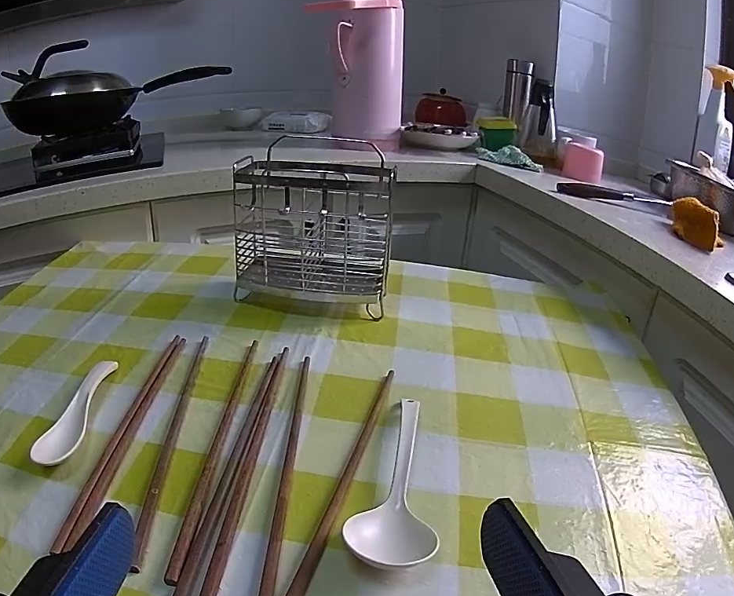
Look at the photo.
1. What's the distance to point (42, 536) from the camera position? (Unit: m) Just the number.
0.228
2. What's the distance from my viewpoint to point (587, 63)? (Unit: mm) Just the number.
958
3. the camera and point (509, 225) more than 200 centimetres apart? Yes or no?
no
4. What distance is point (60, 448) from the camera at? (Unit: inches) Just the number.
11.3
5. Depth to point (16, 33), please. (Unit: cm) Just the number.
88.4
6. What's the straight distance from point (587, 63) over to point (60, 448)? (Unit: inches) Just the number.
47.3
